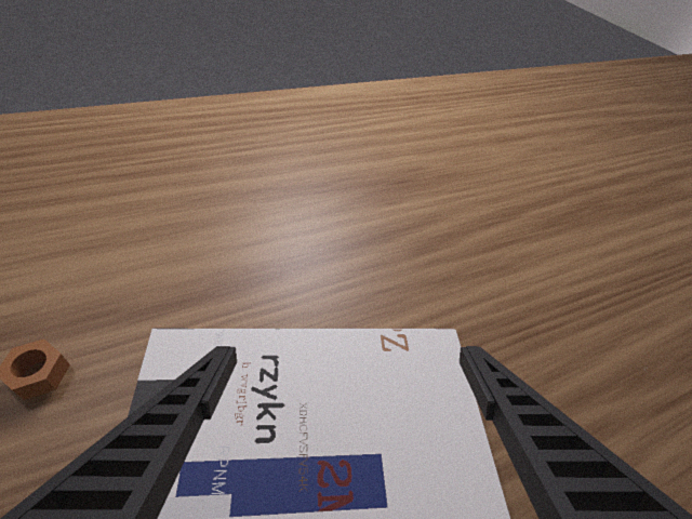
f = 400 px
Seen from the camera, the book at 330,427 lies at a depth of 194 mm.
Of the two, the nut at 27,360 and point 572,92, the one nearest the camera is the nut at 27,360.
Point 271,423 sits 192 mm from the camera.
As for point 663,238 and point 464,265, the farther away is point 663,238.
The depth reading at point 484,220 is 360 mm.
